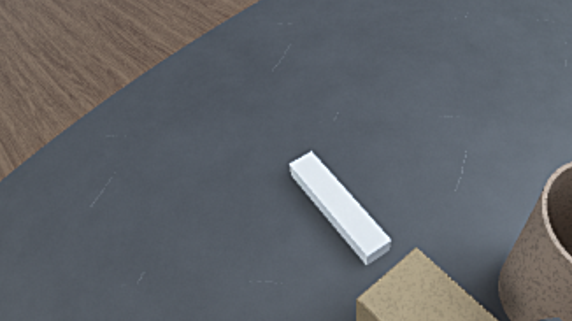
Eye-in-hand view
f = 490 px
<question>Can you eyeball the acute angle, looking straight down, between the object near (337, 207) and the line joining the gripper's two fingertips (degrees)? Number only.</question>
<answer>55</answer>
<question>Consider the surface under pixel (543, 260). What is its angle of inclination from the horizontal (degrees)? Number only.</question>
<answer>90</answer>
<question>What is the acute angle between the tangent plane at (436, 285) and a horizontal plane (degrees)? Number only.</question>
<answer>0</answer>
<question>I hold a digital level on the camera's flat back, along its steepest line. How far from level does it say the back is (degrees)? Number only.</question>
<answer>39</answer>
